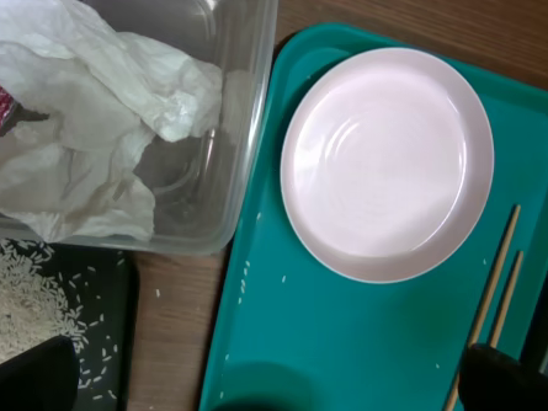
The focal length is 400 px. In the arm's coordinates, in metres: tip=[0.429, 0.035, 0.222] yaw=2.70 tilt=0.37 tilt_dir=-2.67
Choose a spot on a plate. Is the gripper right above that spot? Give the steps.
Plate: at (388, 155)
Going straight down, the gripper lands at: (214, 243)
Gap right in the picture ≈ 0.152 m
Gap up in the picture ≈ 0.048 m
Picture right, in the arm's axes = (cos(yaw), sin(yaw)) = (cos(2.70), sin(2.70)) = (-0.904, 0.427)
Picture up, in the arm's axes = (-sin(yaw), cos(yaw)) = (-0.427, -0.904)
Move = gap right × picture right + gap up × picture up = 0.152 × (-0.904, 0.427) + 0.048 × (-0.427, -0.904) = (-0.158, 0.022) m
Goal = tip + move = (0.429, 0.035) + (-0.158, 0.022) = (0.271, 0.057) m
Length of the move = √((-0.158)² + 0.022²) = 0.160 m
Lined up (within 0.02 m)? 0.160 ≥ 0.02, so no
